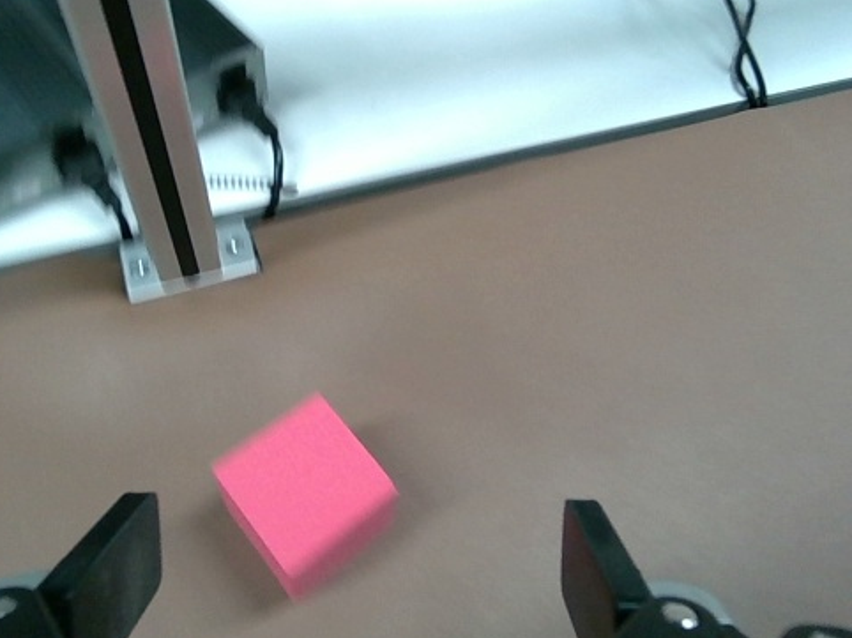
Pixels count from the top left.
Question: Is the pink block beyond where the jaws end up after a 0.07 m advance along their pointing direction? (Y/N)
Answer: Y

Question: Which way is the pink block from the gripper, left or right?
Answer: left

